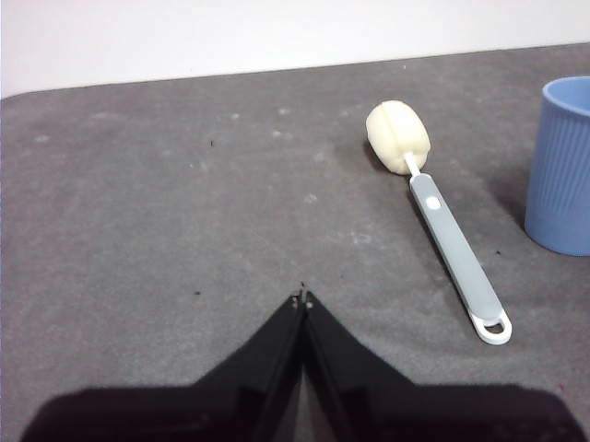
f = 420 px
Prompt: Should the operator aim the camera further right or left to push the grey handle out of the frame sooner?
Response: left

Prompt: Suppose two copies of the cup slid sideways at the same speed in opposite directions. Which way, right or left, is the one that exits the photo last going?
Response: left

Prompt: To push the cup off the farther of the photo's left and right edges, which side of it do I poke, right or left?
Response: right

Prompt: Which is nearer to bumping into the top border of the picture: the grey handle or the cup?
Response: the cup

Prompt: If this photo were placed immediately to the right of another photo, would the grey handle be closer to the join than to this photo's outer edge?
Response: no

